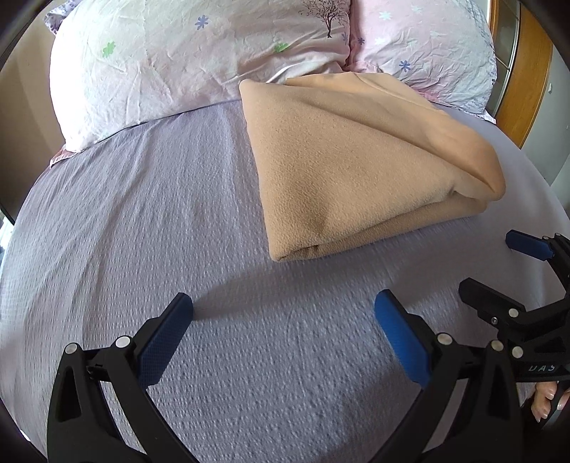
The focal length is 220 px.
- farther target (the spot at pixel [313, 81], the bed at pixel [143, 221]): the spot at pixel [313, 81]
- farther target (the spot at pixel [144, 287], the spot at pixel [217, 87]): the spot at pixel [217, 87]
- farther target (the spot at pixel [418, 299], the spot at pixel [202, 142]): the spot at pixel [202, 142]
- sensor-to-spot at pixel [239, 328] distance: 11 cm
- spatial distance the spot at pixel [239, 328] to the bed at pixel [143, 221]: 12 cm
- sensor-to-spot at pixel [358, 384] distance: 9 cm
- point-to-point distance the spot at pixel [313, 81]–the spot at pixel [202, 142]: 16 cm
